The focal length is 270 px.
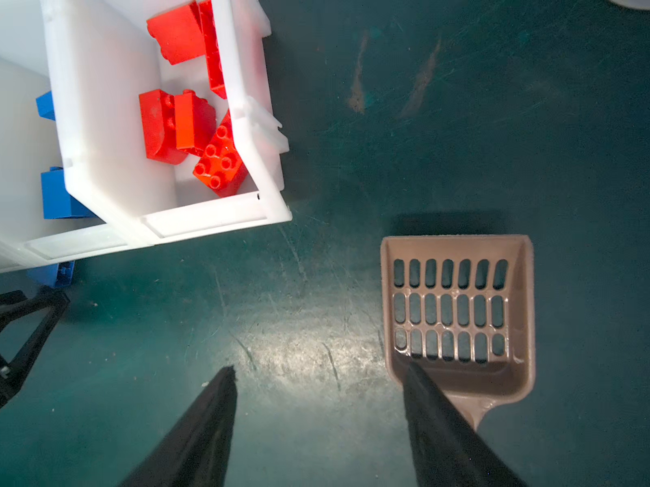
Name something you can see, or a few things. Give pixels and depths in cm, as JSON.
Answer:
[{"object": "brown slotted scoop", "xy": [457, 311], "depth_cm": 20.4}]

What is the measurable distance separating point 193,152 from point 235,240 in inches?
2.93

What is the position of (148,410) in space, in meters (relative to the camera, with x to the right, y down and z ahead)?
(-0.167, 0.147, 0.263)

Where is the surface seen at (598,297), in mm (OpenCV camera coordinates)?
(177, 32, 189)

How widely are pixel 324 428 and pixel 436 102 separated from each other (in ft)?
0.823

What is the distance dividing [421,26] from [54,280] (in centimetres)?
38.5

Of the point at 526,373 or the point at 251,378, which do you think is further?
the point at 251,378

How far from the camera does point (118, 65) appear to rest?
0.189 m

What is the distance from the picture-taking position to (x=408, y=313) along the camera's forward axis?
209mm

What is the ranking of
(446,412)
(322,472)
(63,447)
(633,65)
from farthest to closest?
(63,447) → (322,472) → (633,65) → (446,412)

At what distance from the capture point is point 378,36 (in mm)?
201

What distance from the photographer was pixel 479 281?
0.655 ft

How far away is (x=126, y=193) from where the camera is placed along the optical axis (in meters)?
0.188

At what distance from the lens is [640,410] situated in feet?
0.623

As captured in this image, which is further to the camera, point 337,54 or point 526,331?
point 337,54

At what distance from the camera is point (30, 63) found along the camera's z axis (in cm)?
22.1

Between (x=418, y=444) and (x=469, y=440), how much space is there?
0.027 meters

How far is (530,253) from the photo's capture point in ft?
0.566
